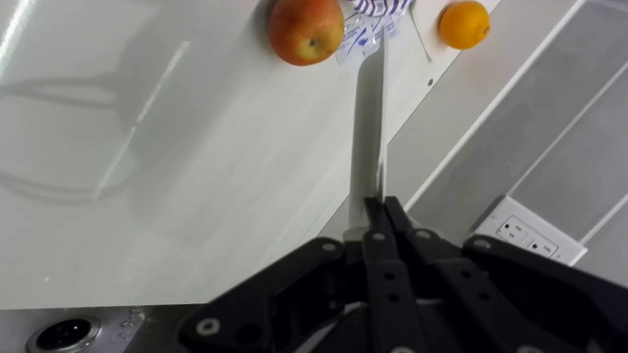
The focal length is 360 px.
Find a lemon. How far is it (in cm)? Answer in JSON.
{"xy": [465, 22], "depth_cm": 49.4}
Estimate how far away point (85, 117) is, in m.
0.336
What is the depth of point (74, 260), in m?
0.422
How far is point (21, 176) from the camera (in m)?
0.335
